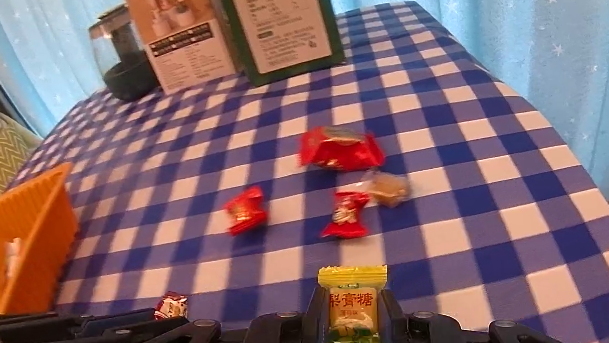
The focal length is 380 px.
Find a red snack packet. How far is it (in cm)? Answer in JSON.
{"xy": [333, 147], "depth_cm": 29.1}
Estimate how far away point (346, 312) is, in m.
0.134
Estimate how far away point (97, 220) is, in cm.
33.8
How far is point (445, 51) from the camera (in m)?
0.421
